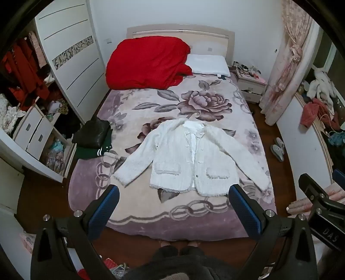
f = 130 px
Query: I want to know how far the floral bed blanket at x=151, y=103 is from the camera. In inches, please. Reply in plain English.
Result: Somewhere near 41.5 inches.
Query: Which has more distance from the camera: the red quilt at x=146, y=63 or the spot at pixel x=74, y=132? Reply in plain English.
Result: Farther: the spot at pixel x=74, y=132
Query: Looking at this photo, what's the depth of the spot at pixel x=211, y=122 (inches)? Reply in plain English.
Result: Close to 37.4 inches.
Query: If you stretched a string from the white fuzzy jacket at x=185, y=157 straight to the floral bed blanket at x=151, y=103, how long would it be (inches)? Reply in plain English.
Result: ~22.5 inches
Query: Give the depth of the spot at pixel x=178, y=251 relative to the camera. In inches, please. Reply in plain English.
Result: Roughly 29.8 inches.
